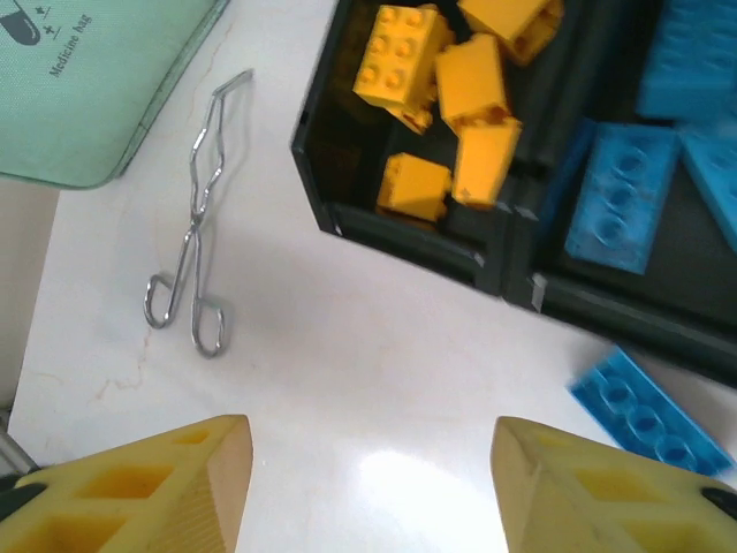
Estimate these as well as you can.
What left-right and up-down translation of the end effector aligns it with the blue brick at pixel <709, 158>, leaving depth alone?
Right: 146 mm, up: 31 mm

how far forward must the claw go to be level with the blue lego at pixel <625, 189>
Approx. 136 mm

Tell me how to nudge the arm so it's aiming right at the blue lego at pixel <625, 189>.
Right: 117 mm, up: 15 mm

What direction, left or right, puts the gripper in line with the yellow-orange lego at pixel <469, 68>?
Right

how far till the fingertips are even with the yellow-orange lego at pixel <469, 68>
Approx. 190 mm

From the tips of the fingers, how far forward along the approach axis is the blue brick at pixel <709, 158>?
Approx. 129 mm

